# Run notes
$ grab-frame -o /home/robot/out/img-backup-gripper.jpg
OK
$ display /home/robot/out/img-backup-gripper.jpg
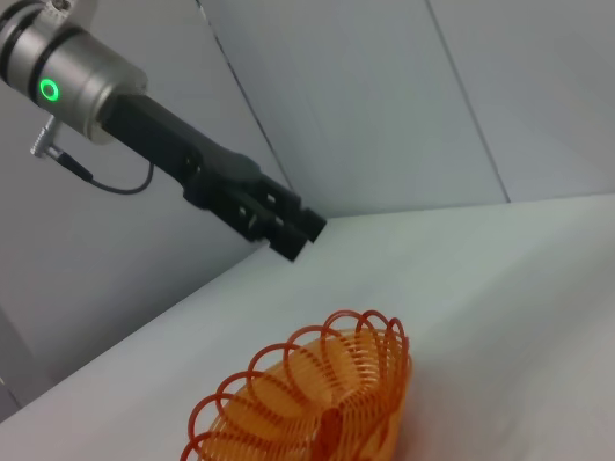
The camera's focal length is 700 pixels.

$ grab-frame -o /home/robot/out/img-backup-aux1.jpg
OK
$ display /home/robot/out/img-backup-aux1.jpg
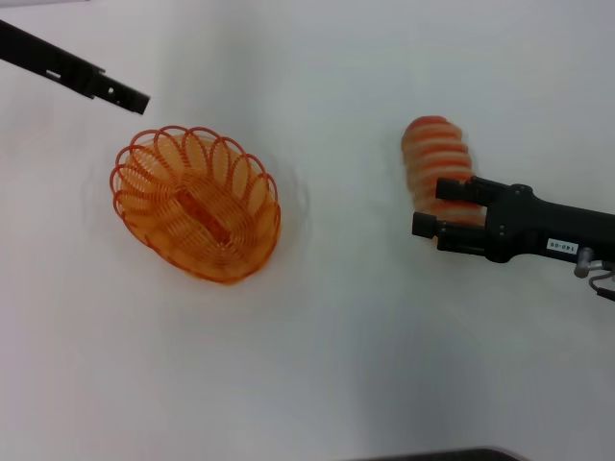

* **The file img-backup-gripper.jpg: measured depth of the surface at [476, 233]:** 627 millimetres.
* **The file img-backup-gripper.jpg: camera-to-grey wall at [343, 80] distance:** 788 millimetres.
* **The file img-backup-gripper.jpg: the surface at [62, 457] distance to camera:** 609 millimetres.
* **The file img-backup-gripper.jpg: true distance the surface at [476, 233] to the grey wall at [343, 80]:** 260 millimetres.
